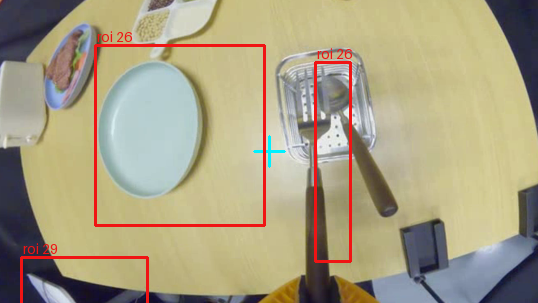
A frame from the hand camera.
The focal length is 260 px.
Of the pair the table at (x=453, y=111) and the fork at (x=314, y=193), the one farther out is the table.
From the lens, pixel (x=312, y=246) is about 133 millimeters away.
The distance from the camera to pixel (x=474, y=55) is 249 millimeters.
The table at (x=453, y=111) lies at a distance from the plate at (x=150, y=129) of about 417 millimeters.
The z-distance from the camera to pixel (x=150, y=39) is 359 millimeters.
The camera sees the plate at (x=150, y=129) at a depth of 369 millimeters.
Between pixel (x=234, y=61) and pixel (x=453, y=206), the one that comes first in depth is pixel (x=453, y=206).
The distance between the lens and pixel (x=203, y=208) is 352 millimeters.
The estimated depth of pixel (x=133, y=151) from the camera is 379 millimeters.
